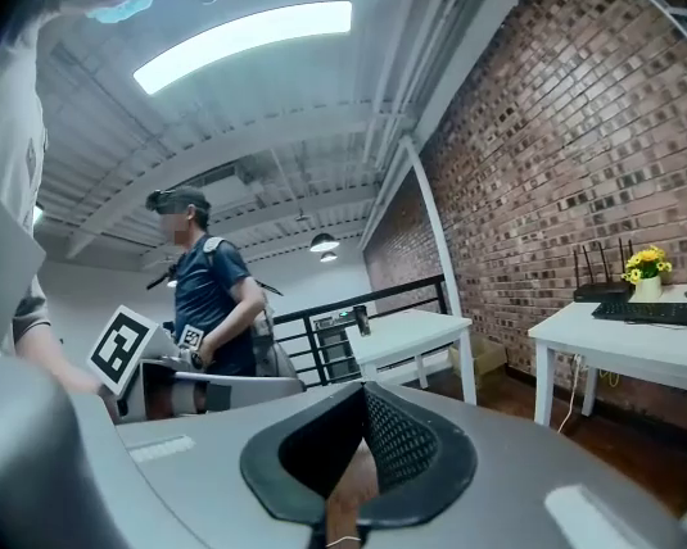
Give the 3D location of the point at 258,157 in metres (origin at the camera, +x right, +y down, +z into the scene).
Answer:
(-1.128, -1.542, 2.277)

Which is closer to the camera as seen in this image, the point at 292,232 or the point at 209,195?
the point at 209,195

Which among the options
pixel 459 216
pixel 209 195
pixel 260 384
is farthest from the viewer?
pixel 209 195

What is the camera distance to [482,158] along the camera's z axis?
1119 millimetres

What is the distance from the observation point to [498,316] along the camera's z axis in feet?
4.175

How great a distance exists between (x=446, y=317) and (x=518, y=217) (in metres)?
0.832

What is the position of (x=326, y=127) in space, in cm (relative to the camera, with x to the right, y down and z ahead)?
(-20.2, -154.9, 179.5)

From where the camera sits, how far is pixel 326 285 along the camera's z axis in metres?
4.708

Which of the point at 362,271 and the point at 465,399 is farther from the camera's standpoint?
the point at 362,271

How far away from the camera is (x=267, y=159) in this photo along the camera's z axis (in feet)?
7.779

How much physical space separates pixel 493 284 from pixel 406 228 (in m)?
1.798

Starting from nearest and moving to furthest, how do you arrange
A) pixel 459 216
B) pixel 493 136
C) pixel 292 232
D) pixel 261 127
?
pixel 493 136, pixel 459 216, pixel 261 127, pixel 292 232

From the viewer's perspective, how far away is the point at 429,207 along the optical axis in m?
1.784

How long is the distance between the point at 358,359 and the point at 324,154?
2.813 m

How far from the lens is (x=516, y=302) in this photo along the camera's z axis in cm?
107.5

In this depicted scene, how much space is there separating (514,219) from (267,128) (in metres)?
2.390

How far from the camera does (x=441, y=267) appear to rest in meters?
2.116

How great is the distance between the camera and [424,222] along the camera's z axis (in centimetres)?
229.1

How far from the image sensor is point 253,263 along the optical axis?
15.458ft

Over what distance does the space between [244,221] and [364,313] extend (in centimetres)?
360.0

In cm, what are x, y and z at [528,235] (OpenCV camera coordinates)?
(115.3, -27.0, 90.4)

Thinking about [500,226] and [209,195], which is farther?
[209,195]

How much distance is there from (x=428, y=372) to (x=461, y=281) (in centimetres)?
99.7
